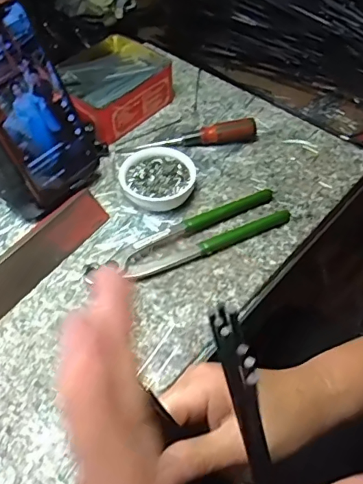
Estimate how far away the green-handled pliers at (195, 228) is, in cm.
45.4
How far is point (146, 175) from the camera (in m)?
0.47
